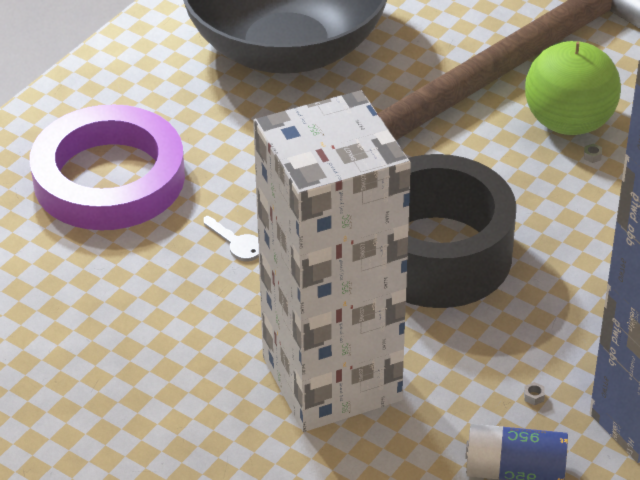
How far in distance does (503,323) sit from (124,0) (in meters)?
1.877

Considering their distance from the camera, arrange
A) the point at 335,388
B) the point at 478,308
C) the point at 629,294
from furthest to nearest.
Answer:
1. the point at 478,308
2. the point at 335,388
3. the point at 629,294

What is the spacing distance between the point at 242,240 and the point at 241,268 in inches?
0.98

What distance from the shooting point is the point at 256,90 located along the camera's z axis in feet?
4.839

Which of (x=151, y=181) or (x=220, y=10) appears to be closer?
(x=151, y=181)

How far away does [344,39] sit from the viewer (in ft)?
4.704

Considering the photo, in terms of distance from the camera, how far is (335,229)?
1.111 metres

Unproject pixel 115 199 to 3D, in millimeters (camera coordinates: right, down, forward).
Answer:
(-145, -29, 1350)

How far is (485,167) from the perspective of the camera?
4.385 ft

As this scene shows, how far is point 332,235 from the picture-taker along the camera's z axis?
1113mm

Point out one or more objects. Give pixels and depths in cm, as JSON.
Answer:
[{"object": "box", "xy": [332, 257], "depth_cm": 112.6}]

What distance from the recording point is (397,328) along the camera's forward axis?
1.193 metres

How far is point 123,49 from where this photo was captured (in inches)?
59.57

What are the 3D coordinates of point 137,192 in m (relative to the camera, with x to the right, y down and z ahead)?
(-0.130, -0.034, 1.356)

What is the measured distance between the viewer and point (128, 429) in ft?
4.028

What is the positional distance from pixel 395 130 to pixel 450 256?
170 millimetres

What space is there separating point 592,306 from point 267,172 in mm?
293

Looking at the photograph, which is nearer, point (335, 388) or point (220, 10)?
point (335, 388)
